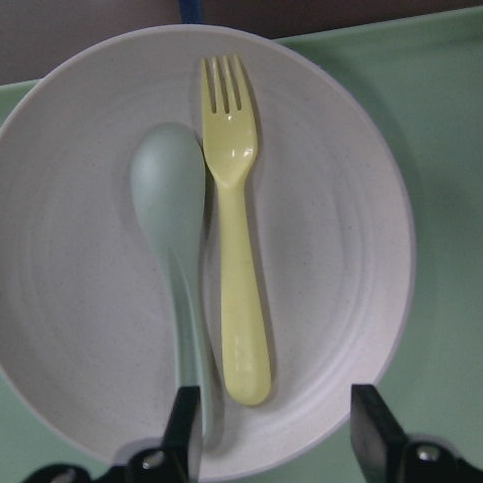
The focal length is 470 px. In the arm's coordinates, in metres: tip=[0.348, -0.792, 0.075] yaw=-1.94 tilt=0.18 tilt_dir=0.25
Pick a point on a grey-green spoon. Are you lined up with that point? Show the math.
Grey-green spoon: at (170, 216)
Spot straight below the gripper: (281, 366)
Gap right in the image ≈ -0.048 m
Gap up in the image ≈ 0.072 m
Image right, in the arm's axes = (cos(yaw), sin(yaw)) = (cos(-1.94), sin(-1.94)) = (-0.361, -0.933)
Image up, in the arm's axes = (-sin(yaw), cos(yaw)) = (0.933, -0.361)
Move = gap right * image right + gap up * image up = -0.048 * (-0.361, -0.933) + 0.072 * (0.933, -0.361) = (0.085, 0.019) m
New position = tip + move = (0.348, -0.792) + (0.085, 0.019) = (0.433, -0.773) m
Length of the move = sqrt(0.085^2 + 0.019^2) = 0.087 m
Lined up (within 0.02 m)? 0.087 >= 0.02, so no
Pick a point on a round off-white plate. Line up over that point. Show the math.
Round off-white plate: at (46, 302)
Spot straight below the gripper: (281, 366)
Gap right in the image ≈ -0.116 m
Gap up in the image ≈ 0.033 m
Image right, in the arm's axes = (cos(yaw), sin(yaw)) = (cos(-1.94), sin(-1.94)) = (-0.361, -0.933)
Image up, in the arm's axes = (-sin(yaw), cos(yaw)) = (0.933, -0.361)
Move = gap right * image right + gap up * image up = -0.116 * (-0.361, -0.933) + 0.033 * (0.933, -0.361) = (0.073, 0.096) m
New position = tip + move = (0.348, -0.792) + (0.073, 0.096) = (0.421, -0.696) m
Length of the move = sqrt(0.073^2 + 0.096^2) = 0.121 m
Already lined up (within 0.02 m)? 0.121 >= 0.02, so no
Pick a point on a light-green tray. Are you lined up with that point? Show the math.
Light-green tray: at (480, 151)
Spot straight below the gripper: (281, 366)
Gap right in the image ≈ 0.094 m
Gap up in the image ≈ 0.100 m
Image right, in the arm's axes = (cos(yaw), sin(yaw)) = (cos(-1.94), sin(-1.94)) = (-0.361, -0.933)
Image up, in the arm's axes = (-sin(yaw), cos(yaw)) = (0.933, -0.361)
Move = gap right * image right + gap up * image up = 0.094 * (-0.361, -0.933) + 0.100 * (0.933, -0.361) = (0.059, -0.124) m
New position = tip + move = (0.348, -0.792) + (0.059, -0.124) = (0.407, -0.916) m
Length of the move = sqrt(0.059^2 + (-0.124)^2) = 0.137 m
Lined up (within 0.02 m)? 0.137 >= 0.02, so no
